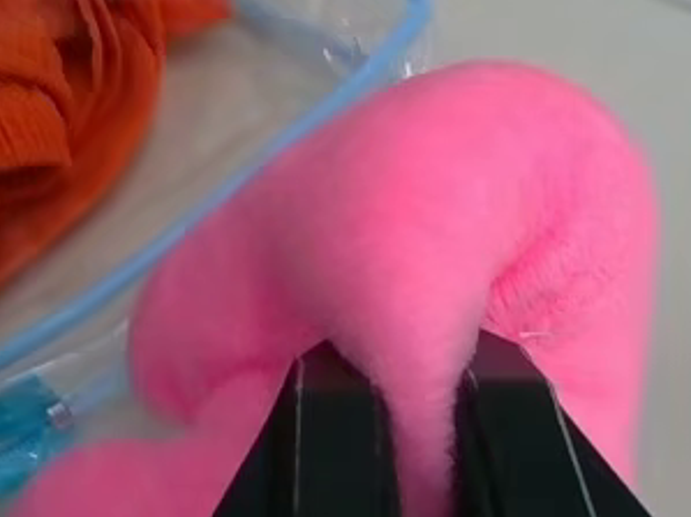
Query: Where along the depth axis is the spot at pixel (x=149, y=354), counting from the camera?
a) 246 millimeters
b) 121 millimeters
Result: b
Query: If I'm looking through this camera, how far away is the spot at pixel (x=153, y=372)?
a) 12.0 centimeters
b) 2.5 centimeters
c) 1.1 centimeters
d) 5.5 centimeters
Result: a
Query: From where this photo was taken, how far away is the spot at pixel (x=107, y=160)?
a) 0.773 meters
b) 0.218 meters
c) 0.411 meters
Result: b
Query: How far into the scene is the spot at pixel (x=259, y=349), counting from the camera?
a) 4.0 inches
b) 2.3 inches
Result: a
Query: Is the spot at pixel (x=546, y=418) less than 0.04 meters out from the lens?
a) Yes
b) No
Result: b
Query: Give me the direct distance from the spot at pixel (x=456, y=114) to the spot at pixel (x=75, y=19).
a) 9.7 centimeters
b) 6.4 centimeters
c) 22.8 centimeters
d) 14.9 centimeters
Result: d
